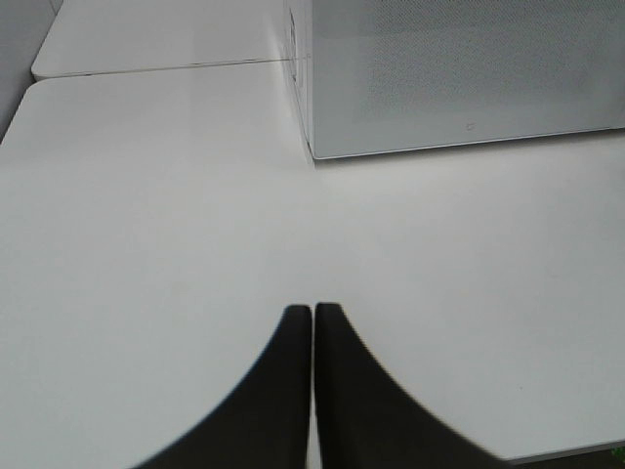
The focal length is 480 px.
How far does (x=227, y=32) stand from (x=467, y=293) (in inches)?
21.44

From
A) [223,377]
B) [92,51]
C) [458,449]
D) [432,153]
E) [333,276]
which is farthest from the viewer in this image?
[92,51]

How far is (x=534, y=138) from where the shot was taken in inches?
21.11

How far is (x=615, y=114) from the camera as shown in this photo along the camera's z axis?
0.511 metres

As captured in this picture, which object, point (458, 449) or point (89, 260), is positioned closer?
point (458, 449)

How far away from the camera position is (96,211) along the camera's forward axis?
1.607 feet

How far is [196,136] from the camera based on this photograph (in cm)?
56.9

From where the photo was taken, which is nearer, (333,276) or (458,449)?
(458,449)

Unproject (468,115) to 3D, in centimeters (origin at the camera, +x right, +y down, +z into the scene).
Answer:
(15.9, -9.8, 48.9)

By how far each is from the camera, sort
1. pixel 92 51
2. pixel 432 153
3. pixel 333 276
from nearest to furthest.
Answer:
pixel 333 276, pixel 432 153, pixel 92 51

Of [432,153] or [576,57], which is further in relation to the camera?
[432,153]

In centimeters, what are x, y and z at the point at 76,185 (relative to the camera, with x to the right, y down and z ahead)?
(-25.0, -3.0, 51.8)

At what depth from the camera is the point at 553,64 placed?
455 mm

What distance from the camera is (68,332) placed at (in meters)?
0.397

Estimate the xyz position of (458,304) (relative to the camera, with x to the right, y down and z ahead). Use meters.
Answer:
(0.122, 0.075, 0.400)

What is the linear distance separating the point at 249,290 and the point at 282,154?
0.594 ft

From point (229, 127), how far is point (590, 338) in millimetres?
422

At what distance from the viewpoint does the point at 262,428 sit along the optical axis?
0.067 m

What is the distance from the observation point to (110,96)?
630 millimetres

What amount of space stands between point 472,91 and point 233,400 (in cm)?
45.0

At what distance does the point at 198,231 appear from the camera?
46.6 centimetres

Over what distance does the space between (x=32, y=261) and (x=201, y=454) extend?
0.459 m

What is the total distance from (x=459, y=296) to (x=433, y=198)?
4.44 inches
